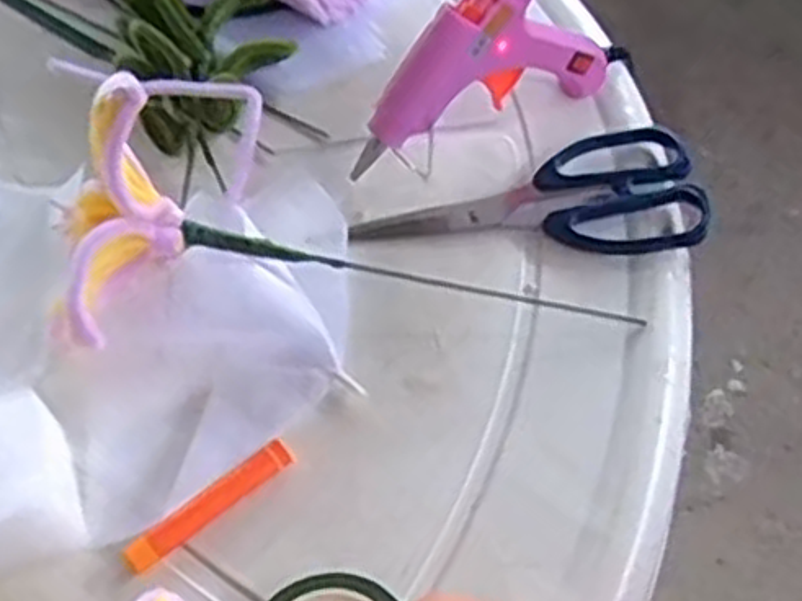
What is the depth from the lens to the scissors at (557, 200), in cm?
46.2
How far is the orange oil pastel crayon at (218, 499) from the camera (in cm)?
37.3
